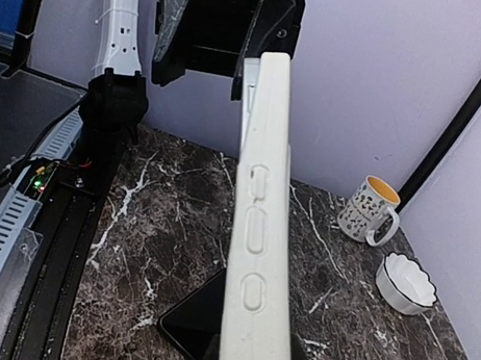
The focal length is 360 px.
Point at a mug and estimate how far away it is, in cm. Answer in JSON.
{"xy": [373, 204], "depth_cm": 66.9}
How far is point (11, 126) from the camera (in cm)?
48.8
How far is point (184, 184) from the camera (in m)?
0.605
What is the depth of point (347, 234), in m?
0.720
